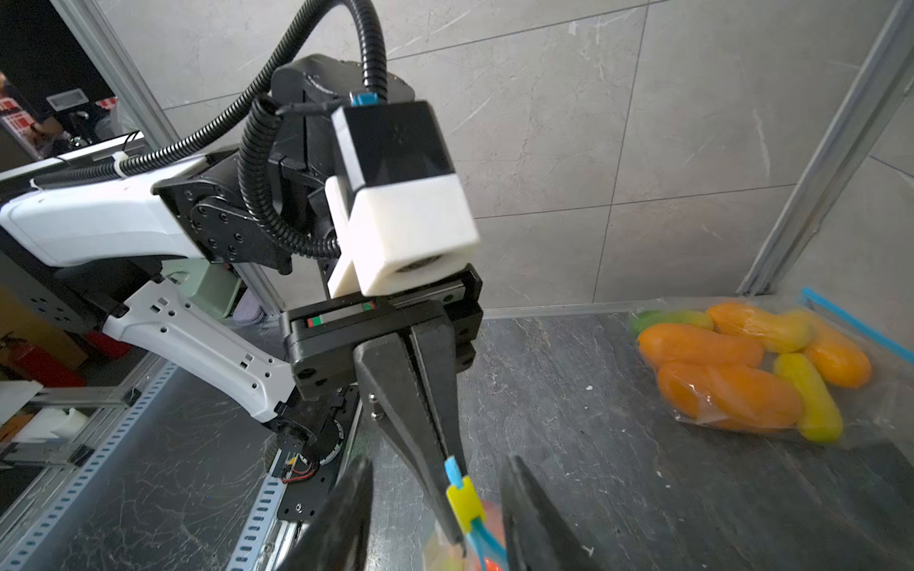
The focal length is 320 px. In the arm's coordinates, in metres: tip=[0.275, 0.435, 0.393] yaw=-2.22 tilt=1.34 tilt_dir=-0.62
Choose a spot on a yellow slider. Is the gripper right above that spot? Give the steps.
Yellow slider: pixel (464, 499)
Spot straight below the gripper: (454, 508)
Gap right in the picture: about 0.004 m
Gap up in the picture: about 0.002 m
Picture right, in the arm's axes = (cos(yaw), sin(yaw)) = (cos(-2.22), sin(-2.22)) = (-0.605, -0.797)
Picture up, in the arm's axes = (-sin(yaw), cos(yaw)) = (0.797, -0.605)
Move = gap right * picture right + gap up * picture up = 0.004 * (-0.605, -0.797) + 0.002 * (0.797, -0.605) = (-0.001, -0.004) m
Target = tip + move = (0.275, 0.435) + (-0.001, -0.004) = (0.274, 0.431) m
Length of the move = sqrt((-0.001)^2 + (-0.004)^2) = 0.004 m
Lined up (within 0.02 m)? 0.004 < 0.02, so yes
